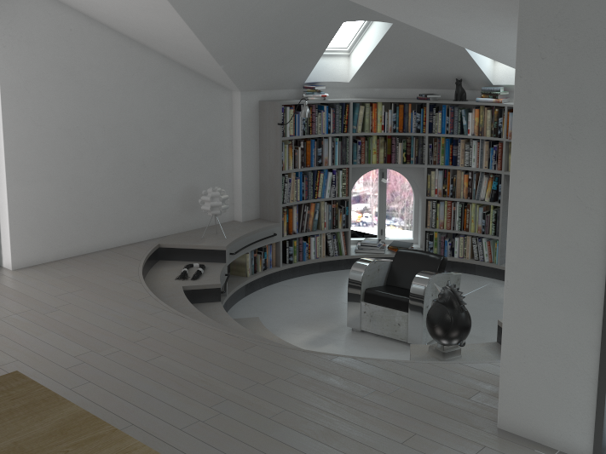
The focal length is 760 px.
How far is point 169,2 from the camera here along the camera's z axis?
19.2 ft

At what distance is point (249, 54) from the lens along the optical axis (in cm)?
740

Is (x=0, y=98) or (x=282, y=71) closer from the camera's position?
(x=0, y=98)

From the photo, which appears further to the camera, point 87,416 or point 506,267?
point 506,267

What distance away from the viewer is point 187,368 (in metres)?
4.83

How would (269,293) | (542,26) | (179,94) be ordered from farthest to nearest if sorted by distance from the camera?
1. (269,293)
2. (179,94)
3. (542,26)

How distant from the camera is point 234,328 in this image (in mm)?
6424

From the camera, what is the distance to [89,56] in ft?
23.1

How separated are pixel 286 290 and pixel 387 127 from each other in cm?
227

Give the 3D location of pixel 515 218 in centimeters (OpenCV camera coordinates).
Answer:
(107, -4, 377)

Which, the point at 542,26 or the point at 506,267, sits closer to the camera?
the point at 542,26

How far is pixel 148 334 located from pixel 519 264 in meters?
2.74

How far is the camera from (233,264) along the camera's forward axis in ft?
27.6

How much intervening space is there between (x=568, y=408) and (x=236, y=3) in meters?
4.21

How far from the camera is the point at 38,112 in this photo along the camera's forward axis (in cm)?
677

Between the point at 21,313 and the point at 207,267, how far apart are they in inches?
82.0

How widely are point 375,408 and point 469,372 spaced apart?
2.54ft

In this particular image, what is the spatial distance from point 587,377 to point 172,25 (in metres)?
4.48

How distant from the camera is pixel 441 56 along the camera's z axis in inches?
326

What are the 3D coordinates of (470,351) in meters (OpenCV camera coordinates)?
(1.22, 0.90, 5.49)

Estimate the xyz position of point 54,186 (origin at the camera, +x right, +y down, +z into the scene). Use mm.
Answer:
(-2265, -371, 7004)

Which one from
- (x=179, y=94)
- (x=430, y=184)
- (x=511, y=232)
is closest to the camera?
(x=511, y=232)

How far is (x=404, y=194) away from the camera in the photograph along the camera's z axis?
85.0ft
